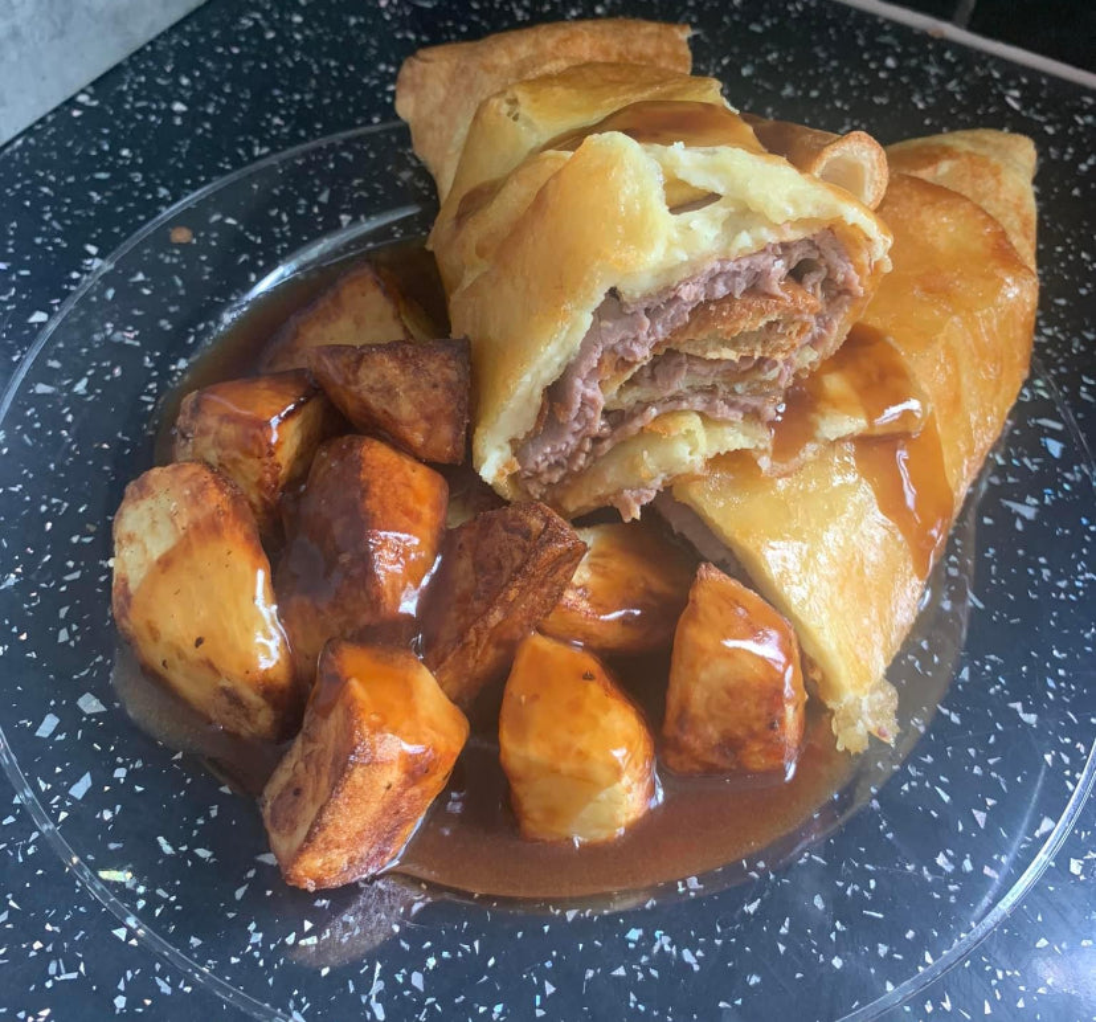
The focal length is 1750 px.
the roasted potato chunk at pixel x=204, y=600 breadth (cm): 3.2
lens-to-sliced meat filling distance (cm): 38.8
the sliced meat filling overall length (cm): 8.6
